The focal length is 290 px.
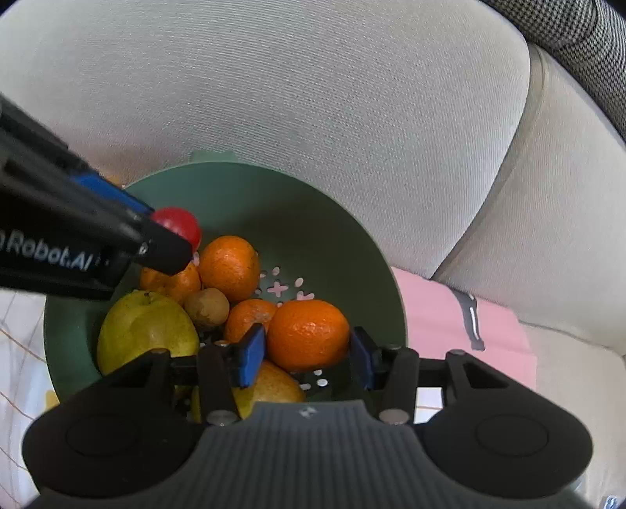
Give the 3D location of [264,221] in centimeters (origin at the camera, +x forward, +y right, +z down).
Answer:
(22.2, -4.0, -3.6)

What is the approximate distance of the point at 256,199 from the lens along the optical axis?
21.2cm

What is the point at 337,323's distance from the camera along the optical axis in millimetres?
129

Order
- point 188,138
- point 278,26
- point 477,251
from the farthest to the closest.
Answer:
point 477,251, point 188,138, point 278,26

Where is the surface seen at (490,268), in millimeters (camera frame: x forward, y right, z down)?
(304, 205, 0)

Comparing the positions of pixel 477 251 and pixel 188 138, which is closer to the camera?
pixel 188 138

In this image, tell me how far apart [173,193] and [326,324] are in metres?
0.140

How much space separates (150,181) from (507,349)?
0.356 meters

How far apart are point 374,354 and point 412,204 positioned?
202 mm

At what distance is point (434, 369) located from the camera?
85 mm

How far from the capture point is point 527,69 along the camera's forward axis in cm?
18.1

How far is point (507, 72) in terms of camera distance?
18.3 cm

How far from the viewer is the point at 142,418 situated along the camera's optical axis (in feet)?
0.170

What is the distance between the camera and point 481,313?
29.1 cm

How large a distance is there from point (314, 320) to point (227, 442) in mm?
80

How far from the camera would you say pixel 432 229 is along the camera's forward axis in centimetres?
28.2

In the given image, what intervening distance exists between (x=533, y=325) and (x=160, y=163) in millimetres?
518

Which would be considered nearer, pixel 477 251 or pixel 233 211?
pixel 233 211

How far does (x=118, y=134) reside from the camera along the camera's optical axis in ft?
0.737

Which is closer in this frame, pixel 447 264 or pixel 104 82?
pixel 104 82

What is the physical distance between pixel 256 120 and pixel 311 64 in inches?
2.63

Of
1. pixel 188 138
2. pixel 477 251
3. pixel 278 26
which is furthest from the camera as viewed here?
pixel 477 251

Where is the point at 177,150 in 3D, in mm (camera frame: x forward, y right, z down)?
(240, -132, -111)
